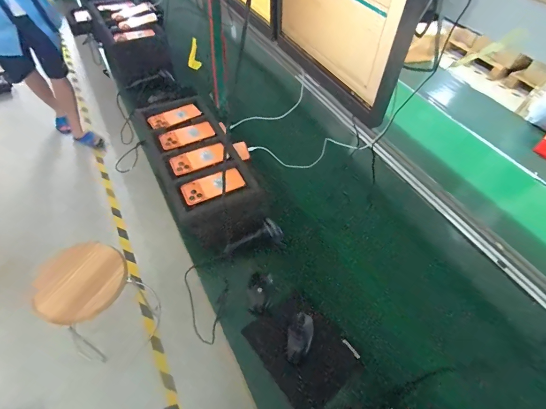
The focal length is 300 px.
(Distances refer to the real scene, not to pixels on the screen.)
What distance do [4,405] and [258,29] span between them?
1671 mm

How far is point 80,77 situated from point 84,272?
1.859 meters

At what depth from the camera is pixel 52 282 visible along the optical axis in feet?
3.367

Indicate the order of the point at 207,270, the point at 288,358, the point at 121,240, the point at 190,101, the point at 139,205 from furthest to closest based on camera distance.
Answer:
the point at 139,205 > the point at 121,240 > the point at 190,101 > the point at 207,270 > the point at 288,358

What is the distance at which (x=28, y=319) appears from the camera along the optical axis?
126.3 cm

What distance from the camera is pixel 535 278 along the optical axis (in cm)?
78.8

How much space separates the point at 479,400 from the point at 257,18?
3.828 feet

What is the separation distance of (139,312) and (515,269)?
4.595ft

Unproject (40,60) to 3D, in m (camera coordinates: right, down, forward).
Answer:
(-1.252, -0.774, 1.637)

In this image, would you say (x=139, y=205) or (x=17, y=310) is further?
(x=139, y=205)

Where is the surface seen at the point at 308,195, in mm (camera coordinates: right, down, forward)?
(106, -27, 898)

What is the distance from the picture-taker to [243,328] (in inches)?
29.10

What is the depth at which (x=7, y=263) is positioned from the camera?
5.088ft

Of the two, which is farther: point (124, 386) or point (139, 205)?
point (139, 205)

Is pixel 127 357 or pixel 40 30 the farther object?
pixel 40 30

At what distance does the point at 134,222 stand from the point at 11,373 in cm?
80.2

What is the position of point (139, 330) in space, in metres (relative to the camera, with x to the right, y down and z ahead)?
(-0.587, 0.552, 1.332)

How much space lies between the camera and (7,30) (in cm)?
147.9

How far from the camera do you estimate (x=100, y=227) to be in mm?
1582

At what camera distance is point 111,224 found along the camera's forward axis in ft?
5.236

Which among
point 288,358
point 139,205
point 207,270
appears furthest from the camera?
point 139,205

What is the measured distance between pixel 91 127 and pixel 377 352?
203.2 cm

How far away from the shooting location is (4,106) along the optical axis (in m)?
1.905
